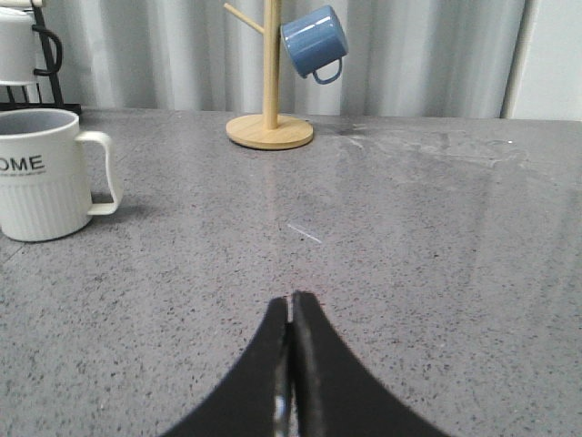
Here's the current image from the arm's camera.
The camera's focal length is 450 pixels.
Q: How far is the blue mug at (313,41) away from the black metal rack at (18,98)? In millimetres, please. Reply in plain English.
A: 504mm
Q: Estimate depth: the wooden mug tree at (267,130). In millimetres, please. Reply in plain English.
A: I'd estimate 639mm.
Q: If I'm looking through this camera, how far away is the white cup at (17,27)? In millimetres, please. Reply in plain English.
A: About 559mm.
